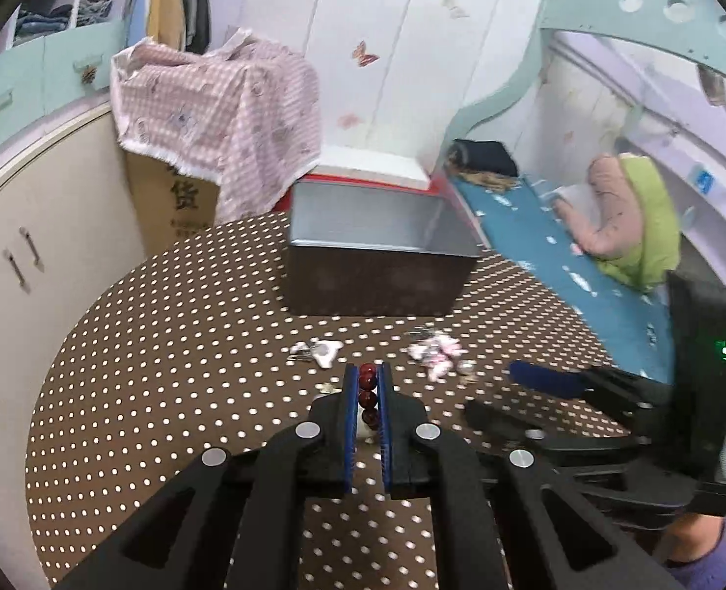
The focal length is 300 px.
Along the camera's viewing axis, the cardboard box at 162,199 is 804 mm out.
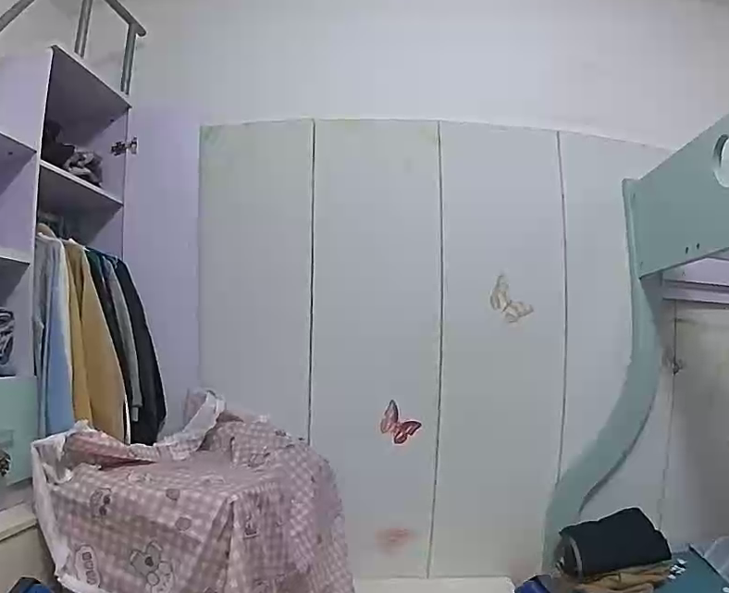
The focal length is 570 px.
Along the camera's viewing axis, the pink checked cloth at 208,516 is 971 mm out.
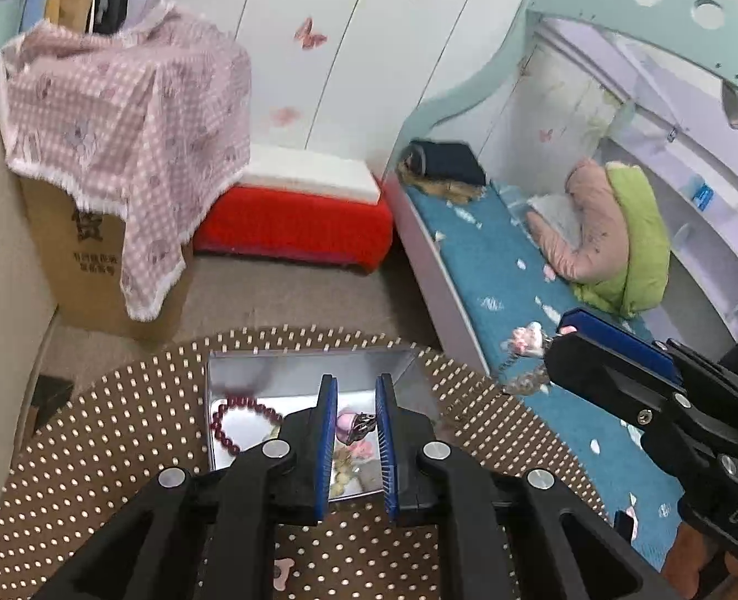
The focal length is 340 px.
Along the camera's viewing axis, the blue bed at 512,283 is 1067 mm out.
